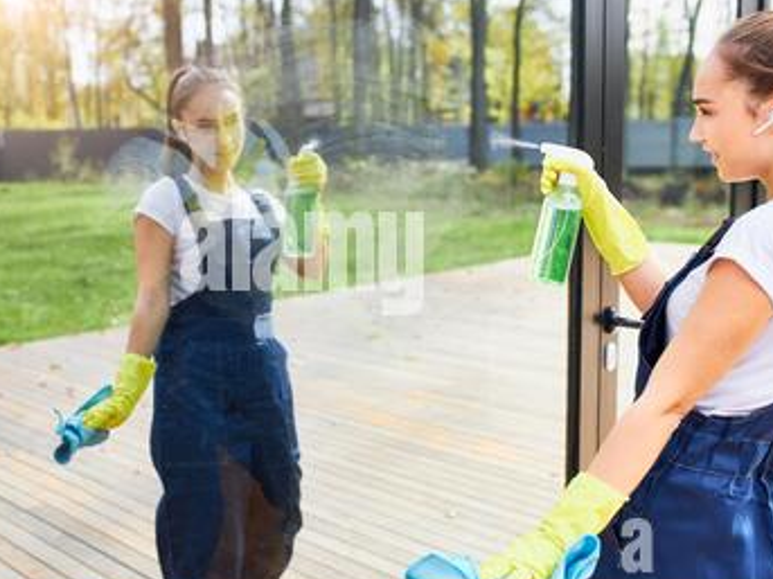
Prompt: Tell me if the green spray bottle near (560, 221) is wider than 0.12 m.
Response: no

